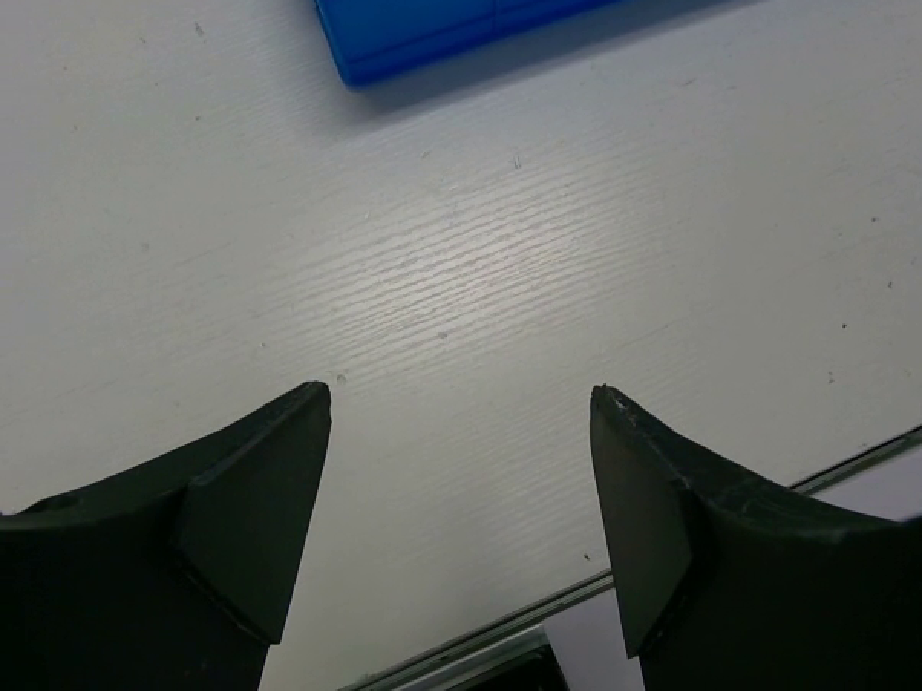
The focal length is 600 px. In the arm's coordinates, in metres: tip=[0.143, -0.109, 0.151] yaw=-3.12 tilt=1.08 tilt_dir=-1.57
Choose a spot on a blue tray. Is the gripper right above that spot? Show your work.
Blue tray: at (395, 13)
Where the gripper would land: (459, 422)
Offset right in the image ≈ -0.031 m
Offset up in the image ≈ 0.184 m
Image right, in the arm's axes = (cos(yaw), sin(yaw)) = (cos(-3.12), sin(-3.12)) = (-1.000, -0.022)
Image up, in the arm's axes = (-sin(yaw), cos(yaw)) = (0.022, -1.000)
Move = offset right * image right + offset up * image up = -0.031 * (-1.000, -0.022) + 0.184 * (0.022, -1.000) = (0.035, -0.183) m
Target = tip + move = (0.143, -0.109) + (0.035, -0.183) = (0.178, -0.292) m
Distance to move = sqrt(0.035^2 + (-0.183)^2) = 0.186 m
Lined up (within 0.02 m)? 0.186 >= 0.02, so no
